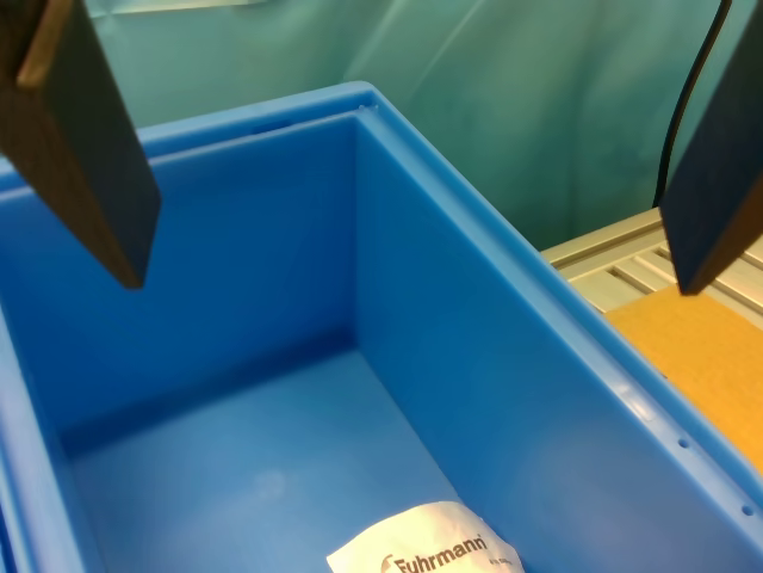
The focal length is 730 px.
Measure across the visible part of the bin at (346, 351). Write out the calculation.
Real size ≈ 16.2 cm
Edge pixels: (381, 97), (381, 518)
Size in pixels = 518 - 97 = 421 px
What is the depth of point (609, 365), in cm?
18.8
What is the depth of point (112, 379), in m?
0.294
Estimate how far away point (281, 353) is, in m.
0.344
